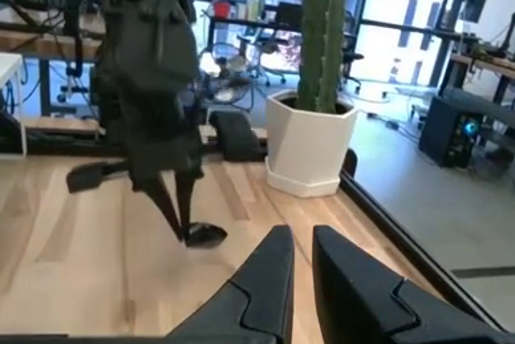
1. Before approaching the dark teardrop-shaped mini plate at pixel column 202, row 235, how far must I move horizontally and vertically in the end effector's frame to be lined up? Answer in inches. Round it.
Aligning the claw with the dark teardrop-shaped mini plate at pixel column 202, row 235 in gripper coordinates takes 4in to the left and 7in down.
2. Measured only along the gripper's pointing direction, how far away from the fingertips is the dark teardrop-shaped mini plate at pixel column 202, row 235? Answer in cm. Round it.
Along the tool axis, the dark teardrop-shaped mini plate at pixel column 202, row 235 sits beyond the tool tip by 35cm.
